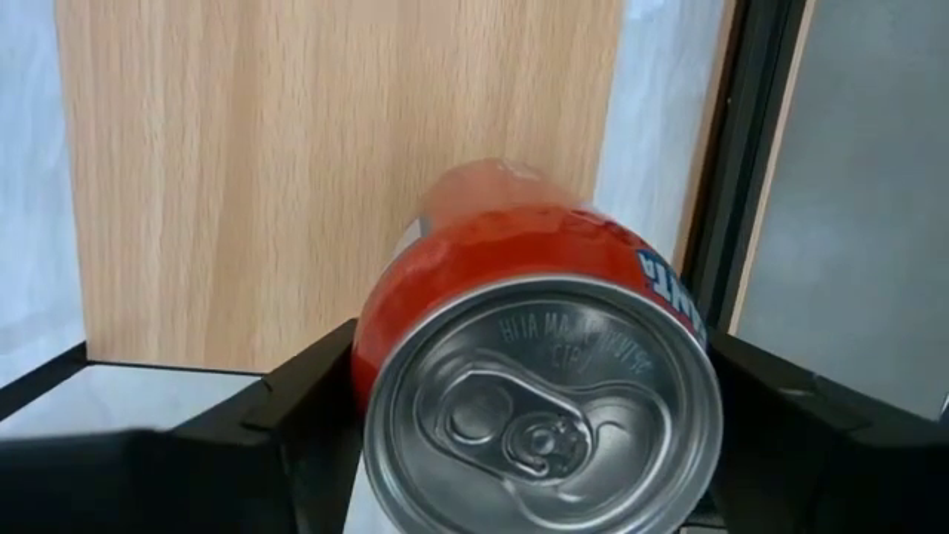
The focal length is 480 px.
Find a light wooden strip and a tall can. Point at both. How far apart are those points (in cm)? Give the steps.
Light wooden strip: pixel (275, 116), depth ≈ 17.5 cm
Tall can: pixel (536, 384), depth ≈ 7.3 cm
Gap across the image ≈ 10.9 cm
Depth gap = 17.5 - 7.3 = 10.2 cm
Distance = √(gap across the image² + depth gap²) = √(10.9² + 10.2²) = 14.9 cm
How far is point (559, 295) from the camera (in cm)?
6.9
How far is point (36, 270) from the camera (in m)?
0.229
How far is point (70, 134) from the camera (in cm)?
17.3
